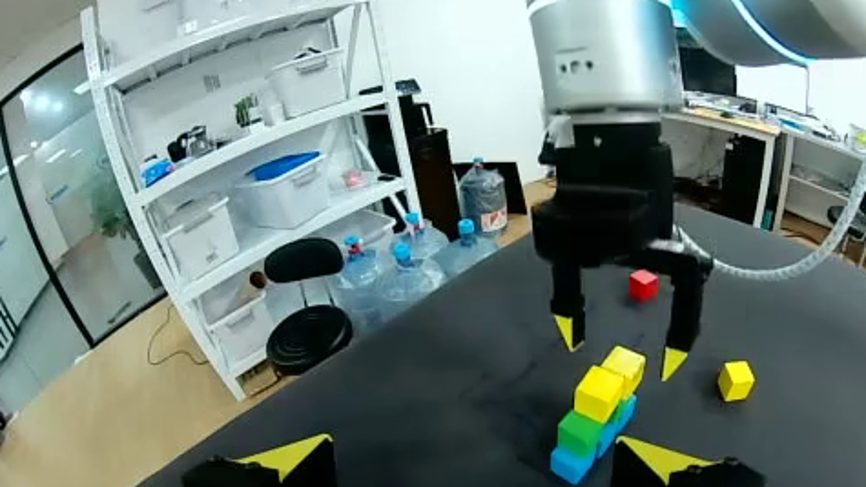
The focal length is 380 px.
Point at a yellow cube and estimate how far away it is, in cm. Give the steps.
Location: (597, 394)
Edge pixels: (587, 417), (610, 371)
Span in pixels = √((610 - 587)² + (417 - 371)²) = 51 px
Physical span ≈ 4.2 cm
Depth = focal length × physical span / span in pixels = 380 × 4.2 / 51 = 31.3 cm
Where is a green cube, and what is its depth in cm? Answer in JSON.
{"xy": [582, 431], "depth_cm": 29.1}
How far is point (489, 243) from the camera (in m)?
1.472
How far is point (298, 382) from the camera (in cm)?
46.2
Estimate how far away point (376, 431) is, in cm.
38.9
